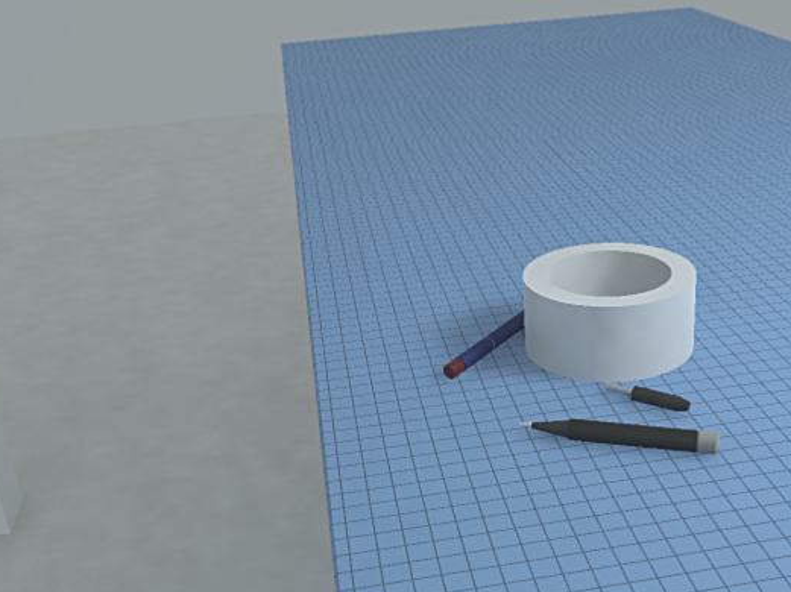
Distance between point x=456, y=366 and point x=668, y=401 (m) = 0.13
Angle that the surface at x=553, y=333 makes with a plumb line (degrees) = 0
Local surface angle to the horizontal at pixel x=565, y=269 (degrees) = 90
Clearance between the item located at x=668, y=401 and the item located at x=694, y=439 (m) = 0.03
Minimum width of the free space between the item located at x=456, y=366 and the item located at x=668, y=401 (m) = 0.09
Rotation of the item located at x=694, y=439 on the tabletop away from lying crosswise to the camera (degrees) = 21
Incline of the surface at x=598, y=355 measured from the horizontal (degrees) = 90
